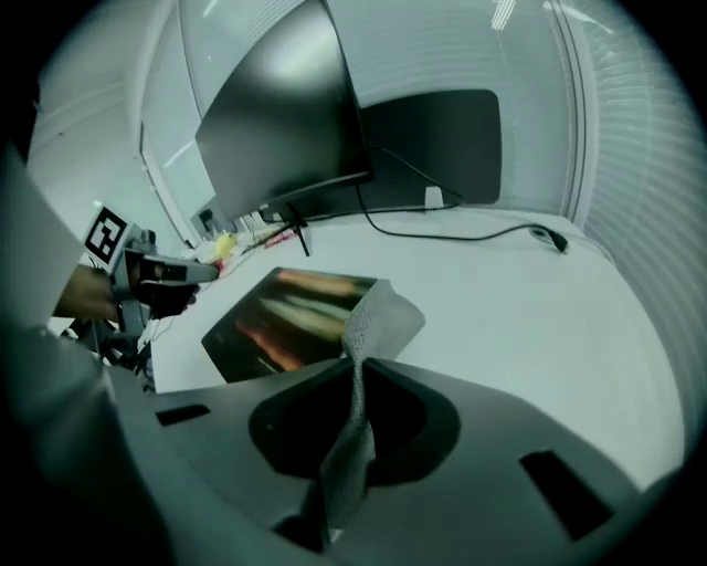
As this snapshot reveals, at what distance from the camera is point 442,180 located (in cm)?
30.7

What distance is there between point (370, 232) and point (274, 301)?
0.765 ft

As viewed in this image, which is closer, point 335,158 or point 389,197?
point 335,158

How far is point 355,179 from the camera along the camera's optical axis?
246mm

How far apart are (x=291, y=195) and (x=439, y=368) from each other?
0.391 meters

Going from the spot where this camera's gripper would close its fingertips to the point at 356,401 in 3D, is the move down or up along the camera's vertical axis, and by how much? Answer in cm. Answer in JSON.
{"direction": "down", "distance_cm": 2.8}

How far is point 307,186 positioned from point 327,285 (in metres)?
0.207

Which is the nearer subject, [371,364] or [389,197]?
[371,364]

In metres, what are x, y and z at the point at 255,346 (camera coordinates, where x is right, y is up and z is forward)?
(-0.124, -0.083, 0.182)

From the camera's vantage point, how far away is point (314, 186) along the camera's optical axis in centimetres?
28.9

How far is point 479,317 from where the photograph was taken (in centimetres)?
14.2

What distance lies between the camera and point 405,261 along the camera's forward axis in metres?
0.241

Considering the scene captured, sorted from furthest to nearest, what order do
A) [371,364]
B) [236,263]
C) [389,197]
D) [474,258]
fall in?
1. [236,263]
2. [389,197]
3. [474,258]
4. [371,364]

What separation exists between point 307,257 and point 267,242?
0.797ft

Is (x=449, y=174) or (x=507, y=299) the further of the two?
(x=449, y=174)

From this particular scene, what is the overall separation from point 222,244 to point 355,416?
68.1 centimetres

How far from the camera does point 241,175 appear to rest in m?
0.356

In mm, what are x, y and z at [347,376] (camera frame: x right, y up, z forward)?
(-5, -60, 95)

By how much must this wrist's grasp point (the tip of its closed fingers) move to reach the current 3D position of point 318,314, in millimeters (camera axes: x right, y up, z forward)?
(-39, 11, 94)

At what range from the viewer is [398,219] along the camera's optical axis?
0.371 m

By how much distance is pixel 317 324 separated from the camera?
0.189 meters

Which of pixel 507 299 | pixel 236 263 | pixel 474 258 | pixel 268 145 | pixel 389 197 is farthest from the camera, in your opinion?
pixel 236 263

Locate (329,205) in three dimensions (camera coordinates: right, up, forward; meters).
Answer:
(-0.080, 0.233, 0.487)

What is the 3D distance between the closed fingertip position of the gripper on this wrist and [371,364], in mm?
20

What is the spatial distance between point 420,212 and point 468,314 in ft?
0.982

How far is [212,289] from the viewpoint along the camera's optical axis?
36.3 cm

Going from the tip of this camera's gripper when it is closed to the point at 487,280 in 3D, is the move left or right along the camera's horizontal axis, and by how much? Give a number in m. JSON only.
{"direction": "right", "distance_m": 0.168}
